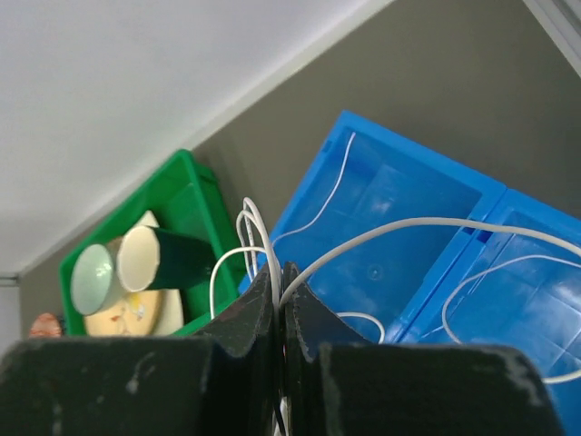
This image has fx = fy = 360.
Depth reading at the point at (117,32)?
41.1 cm.
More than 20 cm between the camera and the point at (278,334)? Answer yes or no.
No.
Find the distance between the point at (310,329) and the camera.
8.1 cm.
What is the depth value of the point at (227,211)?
53.2 cm.
